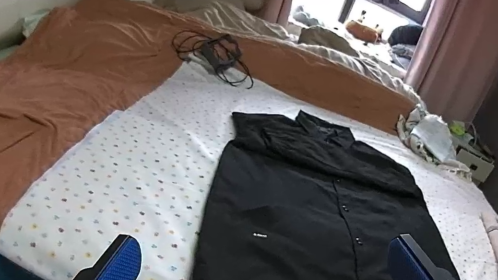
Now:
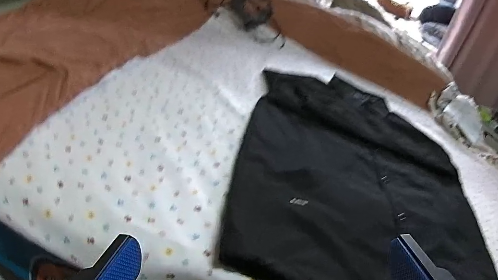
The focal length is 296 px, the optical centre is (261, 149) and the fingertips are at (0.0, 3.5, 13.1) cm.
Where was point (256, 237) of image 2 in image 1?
[221, 267]
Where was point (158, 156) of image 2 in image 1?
[139, 202]
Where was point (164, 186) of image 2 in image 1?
[146, 228]
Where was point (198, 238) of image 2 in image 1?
[175, 270]
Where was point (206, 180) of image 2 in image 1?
[180, 221]
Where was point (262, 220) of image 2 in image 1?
[227, 253]
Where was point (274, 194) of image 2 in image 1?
[238, 231]
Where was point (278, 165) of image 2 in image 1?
[242, 205]
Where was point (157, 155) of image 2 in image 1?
[138, 202]
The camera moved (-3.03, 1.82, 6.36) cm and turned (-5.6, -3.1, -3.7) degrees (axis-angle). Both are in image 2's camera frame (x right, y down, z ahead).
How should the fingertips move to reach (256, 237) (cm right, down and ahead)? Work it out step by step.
Same point in image 1: (221, 267)
Lens distortion: too large to triangulate
Estimated depth ≈ 27.0 cm
Right of the camera ≈ -0.5 cm
Down from the camera ≈ 8.3 cm
Offset = (right, down, depth) − fingertips = (-0.5, 8.3, 27.0) − (0.0, 3.5, 13.1) = (-0.5, 4.8, 13.9) cm
If I closed now, would that point be between the fingertips? no
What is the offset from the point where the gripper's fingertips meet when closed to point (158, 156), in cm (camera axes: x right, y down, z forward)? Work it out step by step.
Same point in image 1: (139, 202)
Lens distortion: small
With the camera's turn undone = (139, 202) rotated by (5.6, 3.1, 3.7) degrees = (156, 165)
Disparity in y = 165 − 156 = 9 px, too small to triangulate
Estimated depth ≈ 33.4 cm
Right of the camera ≈ -12.2 cm
Down from the camera ≈ 0.8 cm
Offset = (right, down, depth) − fingertips = (-12.2, 0.8, 33.4) − (0.0, 3.5, 13.1) = (-12.2, -2.7, 20.3) cm
If I closed now, would that point be between the fingertips? no
